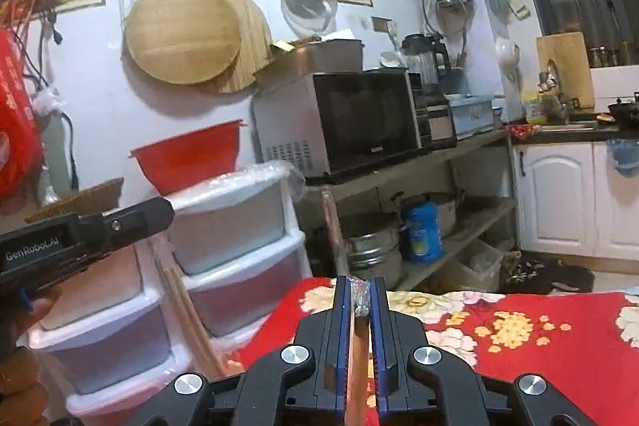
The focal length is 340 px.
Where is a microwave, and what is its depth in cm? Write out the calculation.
Pixel: (339, 125)
Edge pixels: (339, 72), (367, 171)
Span in pixels = sqrt((367 - 339)^2 + (171 - 72)^2) = 103 px
Actual span: about 27.8 cm
Distance from the camera = focal length * actual span / span in pixels = 340 * 27.8 / 103 = 91.8 cm
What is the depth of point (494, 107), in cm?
160.8
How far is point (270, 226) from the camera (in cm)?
78.3
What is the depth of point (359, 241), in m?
0.93
